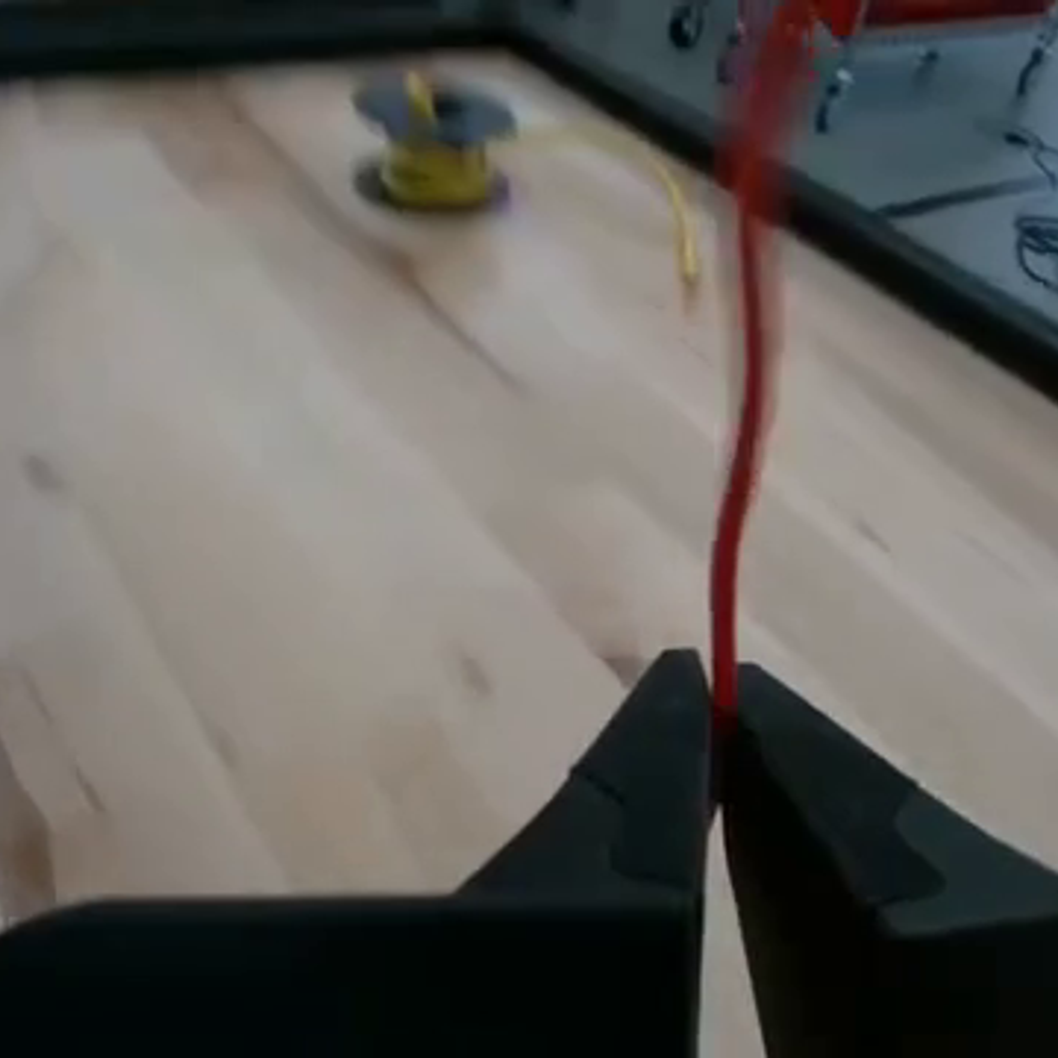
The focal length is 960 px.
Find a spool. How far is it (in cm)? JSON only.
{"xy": [433, 174], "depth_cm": 39.4}
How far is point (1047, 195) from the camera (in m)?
2.701
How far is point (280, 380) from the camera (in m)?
0.300
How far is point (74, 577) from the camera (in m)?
0.231
